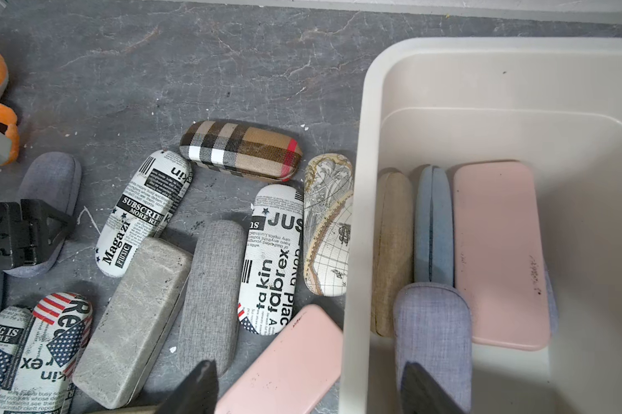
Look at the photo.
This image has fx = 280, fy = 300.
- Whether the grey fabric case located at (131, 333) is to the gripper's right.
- No
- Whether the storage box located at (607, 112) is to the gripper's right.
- Yes
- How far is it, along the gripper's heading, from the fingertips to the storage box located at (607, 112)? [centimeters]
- About 16.0 centimeters
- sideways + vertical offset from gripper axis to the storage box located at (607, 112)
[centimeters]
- Right: 22.0 centimeters / up: 5.8 centimeters
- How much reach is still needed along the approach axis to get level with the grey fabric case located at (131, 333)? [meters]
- About 0.148 meters
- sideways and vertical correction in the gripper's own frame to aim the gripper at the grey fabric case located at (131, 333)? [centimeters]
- Left: 19.3 centimeters / down: 14.9 centimeters
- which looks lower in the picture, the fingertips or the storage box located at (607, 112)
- The fingertips
